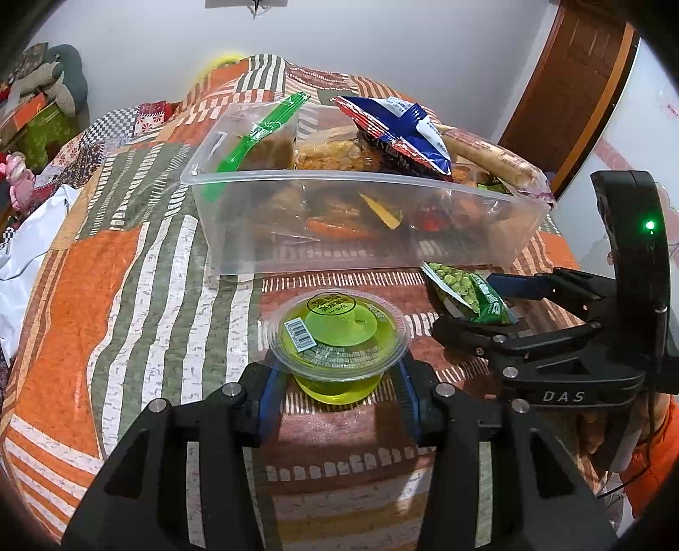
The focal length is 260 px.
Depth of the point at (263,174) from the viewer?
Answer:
About 108 mm
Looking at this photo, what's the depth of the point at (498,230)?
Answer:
About 172 mm
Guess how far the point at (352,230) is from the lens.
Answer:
About 147 mm
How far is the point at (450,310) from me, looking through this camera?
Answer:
About 164 mm
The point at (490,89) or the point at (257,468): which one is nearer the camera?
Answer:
The point at (257,468)
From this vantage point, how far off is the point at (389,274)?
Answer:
About 179 mm
